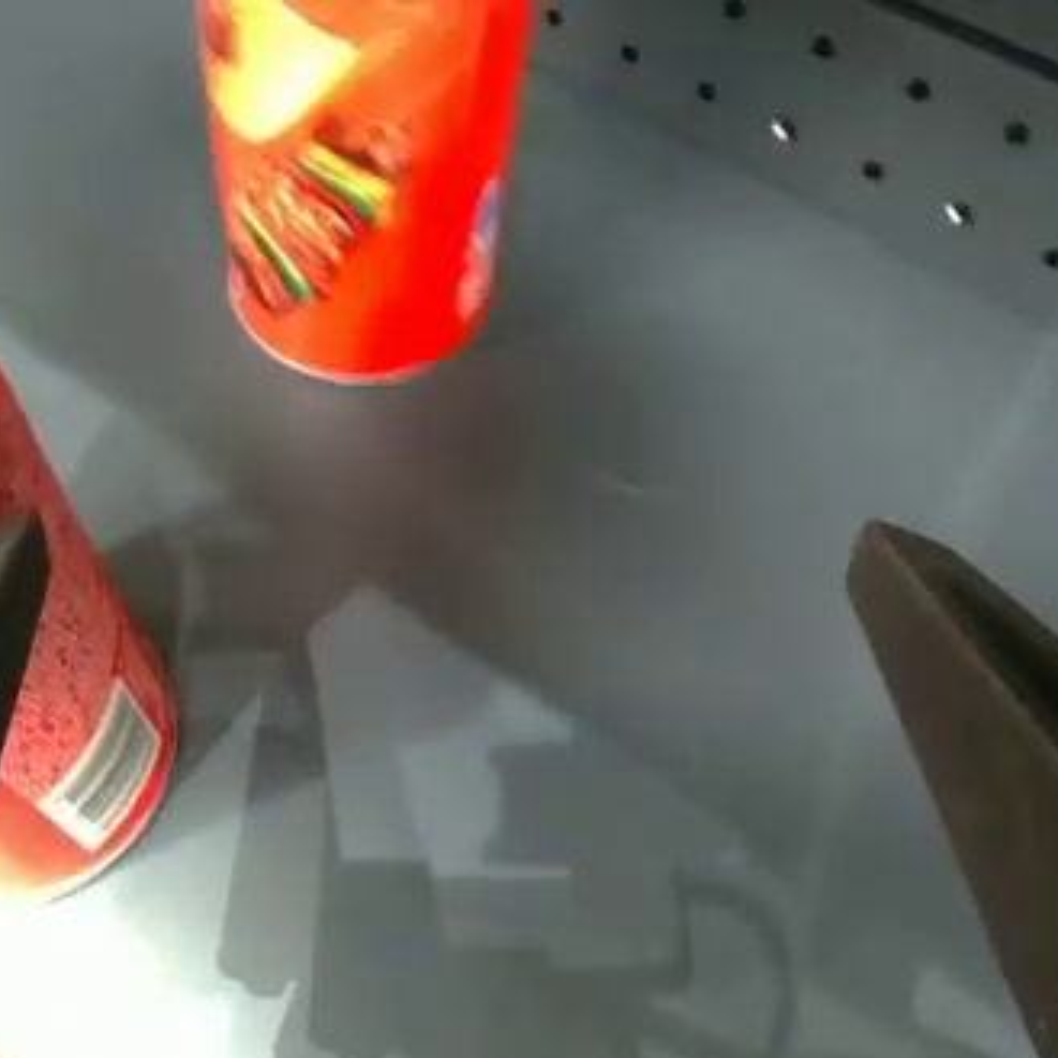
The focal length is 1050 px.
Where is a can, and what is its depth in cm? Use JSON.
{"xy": [361, 85], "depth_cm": 20.5}
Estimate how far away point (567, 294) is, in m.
0.296
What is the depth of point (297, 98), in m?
0.211
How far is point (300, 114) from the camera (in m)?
0.214
